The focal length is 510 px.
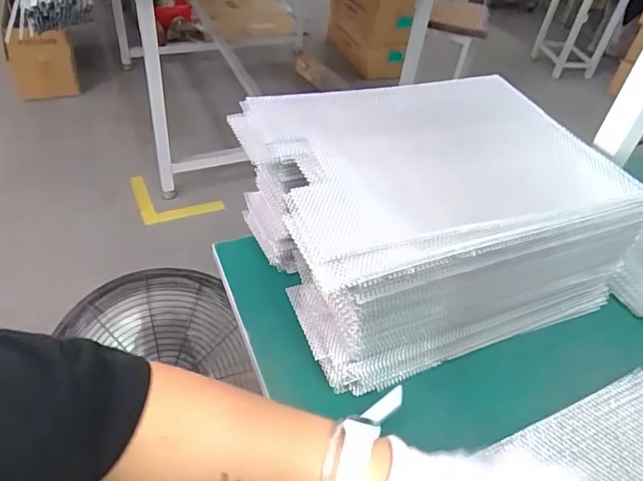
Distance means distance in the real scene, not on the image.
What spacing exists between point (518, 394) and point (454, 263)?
0.19 meters

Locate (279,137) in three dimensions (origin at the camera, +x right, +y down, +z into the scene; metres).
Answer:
(-0.042, -0.104, 0.503)

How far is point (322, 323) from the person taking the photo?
0.48m

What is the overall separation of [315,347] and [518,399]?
215 millimetres

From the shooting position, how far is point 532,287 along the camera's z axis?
0.51 metres

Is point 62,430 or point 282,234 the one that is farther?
point 282,234

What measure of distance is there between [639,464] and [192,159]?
147.4cm

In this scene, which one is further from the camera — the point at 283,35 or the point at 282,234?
the point at 283,35

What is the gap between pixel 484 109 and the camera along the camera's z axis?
55.6 centimetres

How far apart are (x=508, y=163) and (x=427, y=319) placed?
189mm

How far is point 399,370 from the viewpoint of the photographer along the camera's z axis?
489 mm

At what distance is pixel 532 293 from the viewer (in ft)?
1.72

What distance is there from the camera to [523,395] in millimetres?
521

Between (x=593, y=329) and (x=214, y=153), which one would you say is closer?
(x=593, y=329)

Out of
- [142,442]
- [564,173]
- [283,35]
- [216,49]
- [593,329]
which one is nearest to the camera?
[142,442]

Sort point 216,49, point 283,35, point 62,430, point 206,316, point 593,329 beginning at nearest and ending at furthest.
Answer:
1. point 62,430
2. point 593,329
3. point 206,316
4. point 216,49
5. point 283,35

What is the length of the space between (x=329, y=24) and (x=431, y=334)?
2309 mm

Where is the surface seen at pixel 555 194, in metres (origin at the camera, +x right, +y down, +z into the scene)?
(0.228, -0.045, 0.502)

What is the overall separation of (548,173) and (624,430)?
0.25 meters

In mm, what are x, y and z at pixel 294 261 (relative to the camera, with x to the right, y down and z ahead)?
(-30, 23, 569)

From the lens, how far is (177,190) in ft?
5.70

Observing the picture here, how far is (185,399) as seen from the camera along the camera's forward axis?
34.8 centimetres

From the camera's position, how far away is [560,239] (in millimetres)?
460
